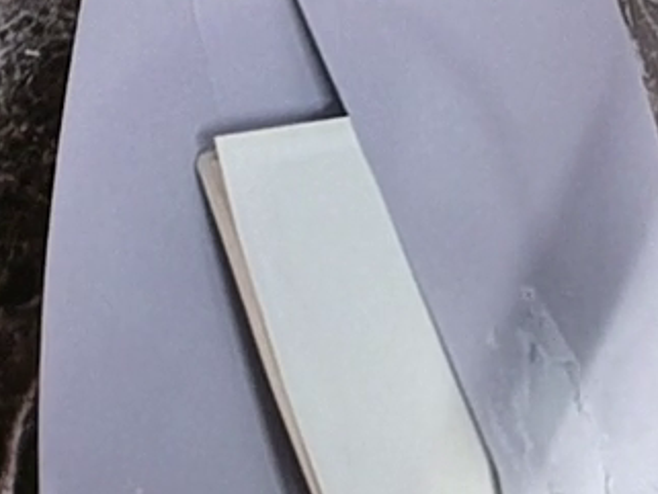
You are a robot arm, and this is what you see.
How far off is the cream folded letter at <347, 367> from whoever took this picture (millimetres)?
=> 113
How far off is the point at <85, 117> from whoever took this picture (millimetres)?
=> 104
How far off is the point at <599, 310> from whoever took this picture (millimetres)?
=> 146
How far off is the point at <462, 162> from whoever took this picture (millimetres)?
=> 133
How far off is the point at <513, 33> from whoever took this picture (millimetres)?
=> 145
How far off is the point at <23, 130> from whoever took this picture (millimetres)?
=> 103
